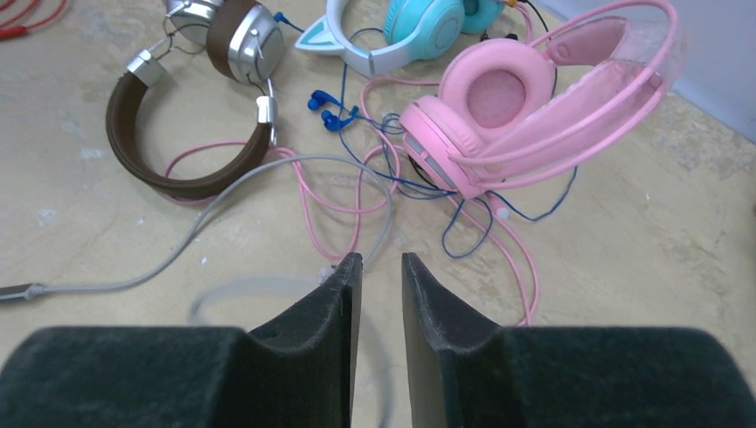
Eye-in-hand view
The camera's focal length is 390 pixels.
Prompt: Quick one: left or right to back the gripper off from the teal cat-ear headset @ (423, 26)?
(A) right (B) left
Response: (B)

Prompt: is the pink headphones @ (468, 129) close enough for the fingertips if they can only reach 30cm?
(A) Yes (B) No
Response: (A)

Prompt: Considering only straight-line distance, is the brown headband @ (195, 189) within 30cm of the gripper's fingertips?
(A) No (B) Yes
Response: (B)

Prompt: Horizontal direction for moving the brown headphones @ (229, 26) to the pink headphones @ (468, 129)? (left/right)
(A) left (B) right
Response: (B)

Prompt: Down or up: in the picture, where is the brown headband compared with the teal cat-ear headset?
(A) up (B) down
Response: (B)

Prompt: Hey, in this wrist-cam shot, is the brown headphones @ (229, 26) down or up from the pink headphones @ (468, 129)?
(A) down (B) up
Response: (B)

